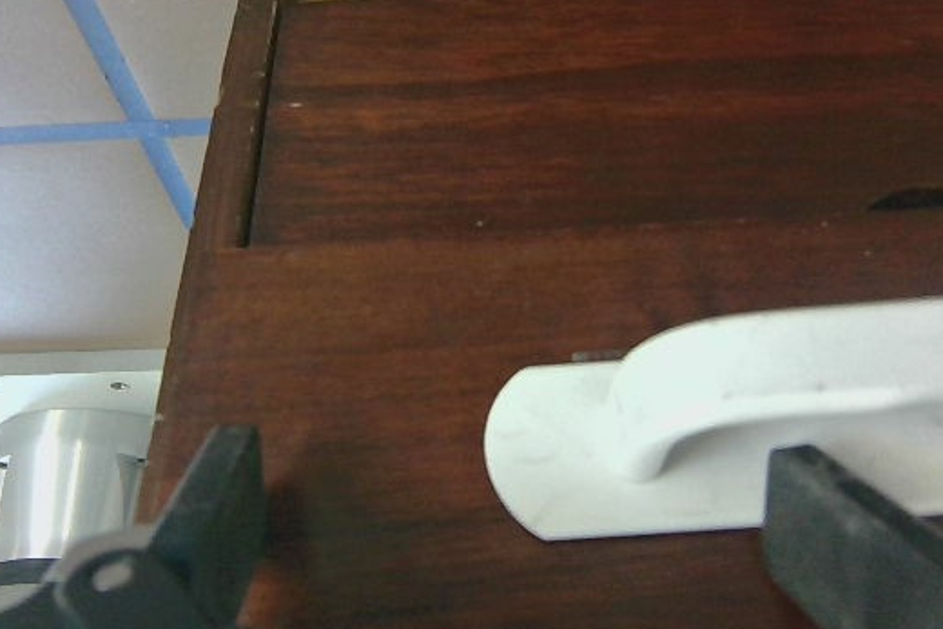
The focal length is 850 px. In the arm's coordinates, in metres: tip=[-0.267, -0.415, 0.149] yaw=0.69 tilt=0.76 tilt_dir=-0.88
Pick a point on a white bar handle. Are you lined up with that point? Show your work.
White bar handle: at (802, 367)
Where the gripper would land if lowered straight down: (514, 425)
Gap right in the image ~ 0.041 m
Gap up in the image ~ 0.036 m
Image right, in the arm's axes = (cos(yaw), sin(yaw)) = (cos(0.69), sin(0.69)) = (0.771, 0.637)
Image up, in the arm's axes = (-sin(yaw), cos(yaw)) = (-0.637, 0.771)
Move = gap right * image right + gap up * image up = 0.041 * (0.771, 0.637) + 0.036 * (-0.637, 0.771) = (0.009, 0.054) m
Target = tip + move = (-0.267, -0.415) + (0.009, 0.054) = (-0.258, -0.361) m
Length of the move = sqrt(0.009**2 + 0.054**2) = 0.055 m
Lined up (within 0.02 m)? 0.055 >= 0.02, so no
